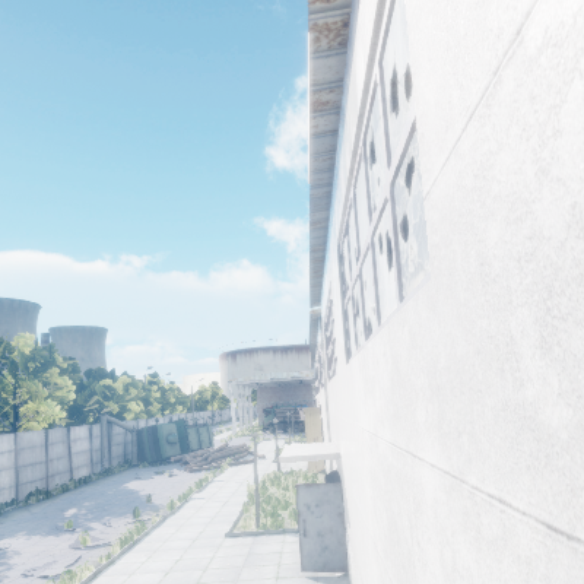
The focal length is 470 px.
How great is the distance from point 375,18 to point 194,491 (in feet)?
77.2

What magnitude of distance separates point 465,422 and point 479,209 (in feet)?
2.82

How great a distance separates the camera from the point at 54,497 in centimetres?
2503

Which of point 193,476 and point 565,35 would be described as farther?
point 193,476

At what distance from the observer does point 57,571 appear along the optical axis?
12278 millimetres

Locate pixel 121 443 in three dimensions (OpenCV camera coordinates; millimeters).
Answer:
(-14116, 12811, 37771)

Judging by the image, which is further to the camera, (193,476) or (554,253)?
(193,476)

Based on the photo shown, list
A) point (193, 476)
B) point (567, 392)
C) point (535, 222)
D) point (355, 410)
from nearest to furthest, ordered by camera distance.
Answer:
point (567, 392)
point (535, 222)
point (355, 410)
point (193, 476)

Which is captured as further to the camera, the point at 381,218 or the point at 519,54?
the point at 381,218

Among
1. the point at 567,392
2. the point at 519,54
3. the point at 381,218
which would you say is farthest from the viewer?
the point at 381,218

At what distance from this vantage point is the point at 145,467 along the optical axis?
117 feet

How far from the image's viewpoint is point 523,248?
4.47ft

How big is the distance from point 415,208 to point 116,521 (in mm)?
16724

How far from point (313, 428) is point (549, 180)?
26.9m

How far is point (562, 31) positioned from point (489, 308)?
2.61 feet

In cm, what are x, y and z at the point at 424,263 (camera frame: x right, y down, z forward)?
(409, -75, 1457)

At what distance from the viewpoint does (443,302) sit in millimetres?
2158

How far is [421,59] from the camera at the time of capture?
2.42 m

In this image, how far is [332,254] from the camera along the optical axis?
9.64 meters

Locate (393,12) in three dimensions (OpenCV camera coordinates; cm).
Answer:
(69, -183, 346)

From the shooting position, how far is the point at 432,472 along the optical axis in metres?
2.42

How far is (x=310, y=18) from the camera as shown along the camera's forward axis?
4.86 meters

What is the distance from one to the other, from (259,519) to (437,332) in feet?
51.3
